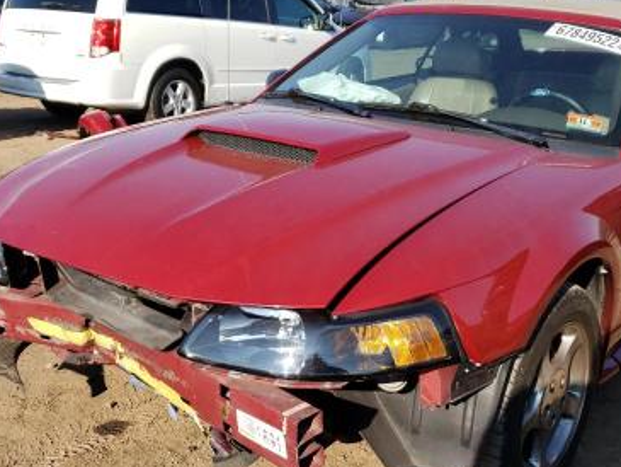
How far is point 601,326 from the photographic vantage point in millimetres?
2769

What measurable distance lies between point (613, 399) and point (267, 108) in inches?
76.4

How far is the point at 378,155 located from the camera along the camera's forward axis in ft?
9.06

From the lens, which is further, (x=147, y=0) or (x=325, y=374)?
(x=147, y=0)

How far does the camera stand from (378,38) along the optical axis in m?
3.88

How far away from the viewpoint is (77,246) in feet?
7.80

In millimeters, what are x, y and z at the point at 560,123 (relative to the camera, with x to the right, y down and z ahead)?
(958, -420, 3065)

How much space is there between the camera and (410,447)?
7.35 feet

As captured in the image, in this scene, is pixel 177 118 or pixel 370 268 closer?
pixel 370 268

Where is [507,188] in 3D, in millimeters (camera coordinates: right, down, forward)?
(622, -142, 2529)

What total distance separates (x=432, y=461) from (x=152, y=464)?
43.5 inches

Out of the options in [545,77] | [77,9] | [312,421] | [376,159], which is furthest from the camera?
[77,9]

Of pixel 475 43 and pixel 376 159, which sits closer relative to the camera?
pixel 376 159

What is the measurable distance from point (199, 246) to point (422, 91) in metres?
1.55

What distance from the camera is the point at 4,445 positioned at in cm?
297

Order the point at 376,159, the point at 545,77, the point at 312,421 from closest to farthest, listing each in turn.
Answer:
the point at 312,421, the point at 376,159, the point at 545,77

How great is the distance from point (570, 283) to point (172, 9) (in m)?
6.77

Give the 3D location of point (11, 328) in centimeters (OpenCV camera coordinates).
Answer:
(-95, 30, 263)

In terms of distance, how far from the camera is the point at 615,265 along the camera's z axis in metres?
2.74

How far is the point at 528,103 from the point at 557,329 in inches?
42.9

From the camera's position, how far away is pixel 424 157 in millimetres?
2741

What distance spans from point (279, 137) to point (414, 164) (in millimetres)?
499

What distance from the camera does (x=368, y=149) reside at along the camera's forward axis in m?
2.82
